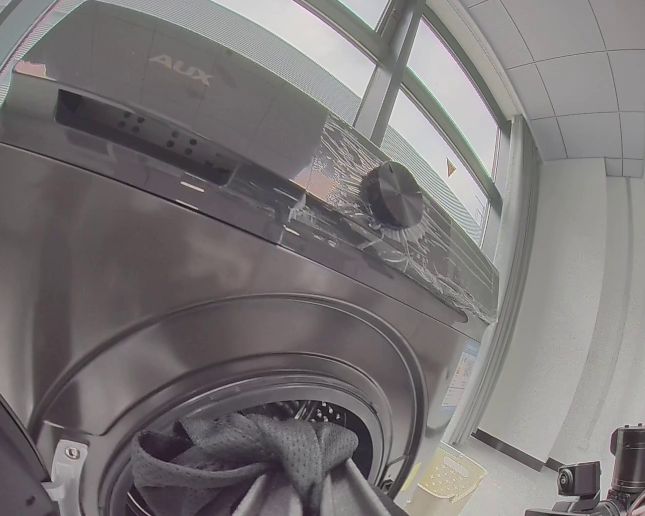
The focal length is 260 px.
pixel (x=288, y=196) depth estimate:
171 millimeters
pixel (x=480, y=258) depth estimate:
337 millimeters
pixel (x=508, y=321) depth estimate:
1835 millimeters
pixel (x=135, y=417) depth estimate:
130 millimeters
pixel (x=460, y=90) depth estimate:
1695 millimeters
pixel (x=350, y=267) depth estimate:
207 millimeters
